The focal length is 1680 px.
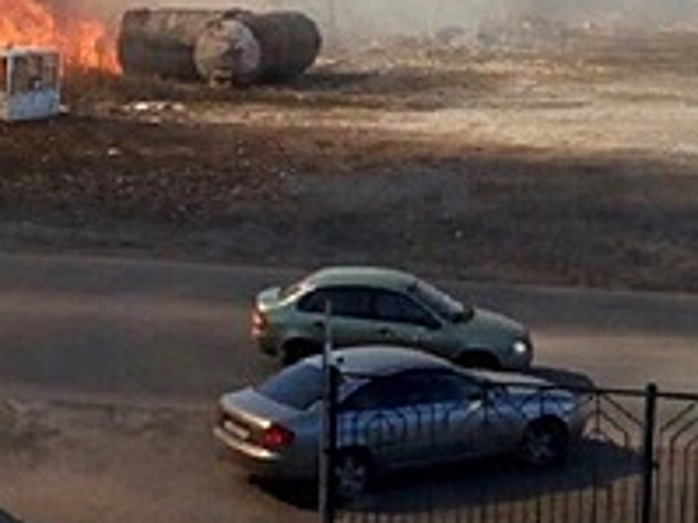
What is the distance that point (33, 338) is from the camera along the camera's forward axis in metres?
18.6

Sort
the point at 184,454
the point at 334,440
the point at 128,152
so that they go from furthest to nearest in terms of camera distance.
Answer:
the point at 128,152 → the point at 184,454 → the point at 334,440

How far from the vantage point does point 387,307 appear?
58.2 feet

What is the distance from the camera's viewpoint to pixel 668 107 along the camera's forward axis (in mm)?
43688

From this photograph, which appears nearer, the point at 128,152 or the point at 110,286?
the point at 110,286

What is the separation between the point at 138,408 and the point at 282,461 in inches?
113

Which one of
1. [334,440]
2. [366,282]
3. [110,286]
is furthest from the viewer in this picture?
[110,286]

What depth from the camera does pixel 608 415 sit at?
16.6 metres

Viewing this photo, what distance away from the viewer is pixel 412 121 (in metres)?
39.0

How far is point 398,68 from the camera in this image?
177 ft

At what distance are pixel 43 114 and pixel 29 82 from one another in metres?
0.84

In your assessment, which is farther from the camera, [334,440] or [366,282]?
[366,282]

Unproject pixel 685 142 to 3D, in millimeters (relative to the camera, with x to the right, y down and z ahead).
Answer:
(6784, -2477, 35827)

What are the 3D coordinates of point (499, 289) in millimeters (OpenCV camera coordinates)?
(1894, 345, 22221)

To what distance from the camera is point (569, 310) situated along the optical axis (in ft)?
69.2

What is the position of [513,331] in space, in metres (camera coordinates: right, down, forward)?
(1.65, 0.70, 17.74)

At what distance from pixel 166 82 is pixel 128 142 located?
505 inches

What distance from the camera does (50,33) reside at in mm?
55020

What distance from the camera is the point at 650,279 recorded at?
23199 millimetres

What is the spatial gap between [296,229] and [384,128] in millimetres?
12154

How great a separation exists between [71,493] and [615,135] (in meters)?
24.8

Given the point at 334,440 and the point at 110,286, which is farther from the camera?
the point at 110,286

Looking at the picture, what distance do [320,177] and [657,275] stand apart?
7.84m
